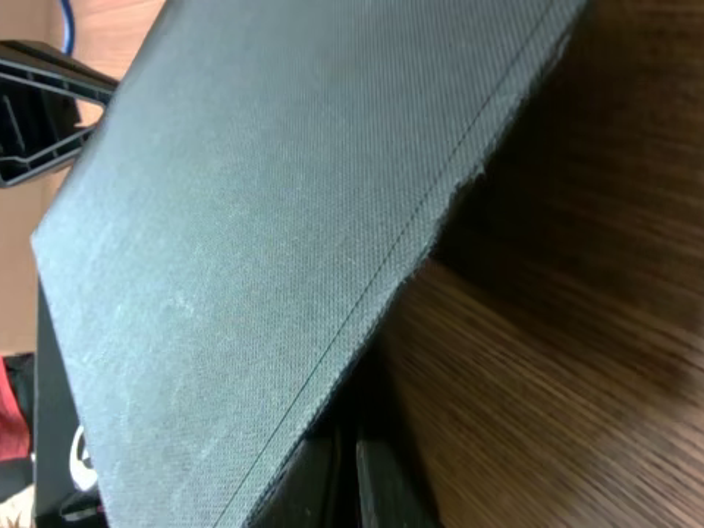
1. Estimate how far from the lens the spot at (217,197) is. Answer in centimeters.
~13.0 centimeters
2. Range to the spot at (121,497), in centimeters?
~11.0 centimeters
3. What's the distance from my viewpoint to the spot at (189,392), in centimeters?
~10.8 centimeters
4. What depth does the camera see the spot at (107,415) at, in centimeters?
~12.7 centimeters
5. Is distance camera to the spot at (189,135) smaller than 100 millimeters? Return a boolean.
False
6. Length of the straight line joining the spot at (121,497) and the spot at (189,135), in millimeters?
~106 millimeters
